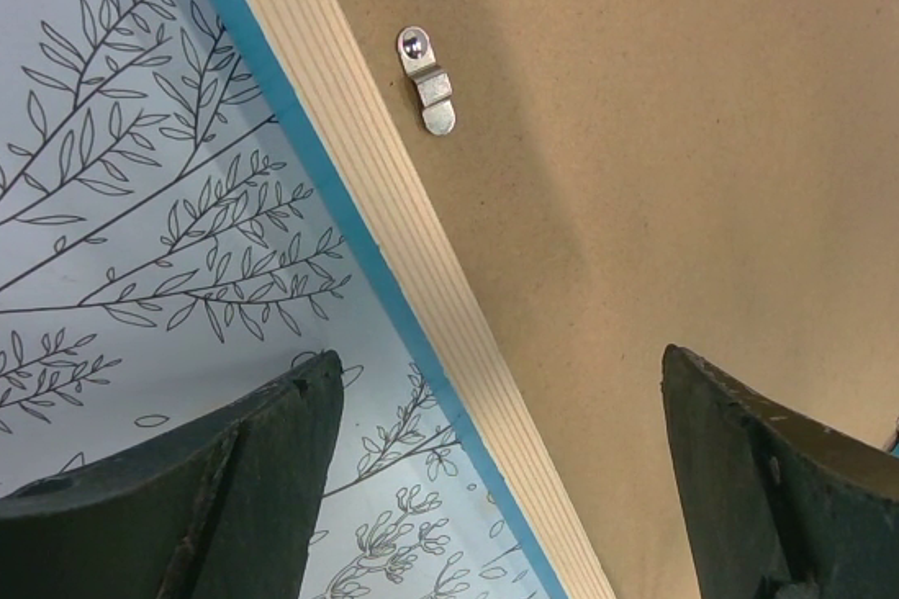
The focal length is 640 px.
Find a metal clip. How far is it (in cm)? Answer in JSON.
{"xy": [433, 84], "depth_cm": 13.5}
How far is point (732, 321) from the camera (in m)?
0.231
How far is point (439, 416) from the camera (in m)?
0.176
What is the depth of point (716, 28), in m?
0.184
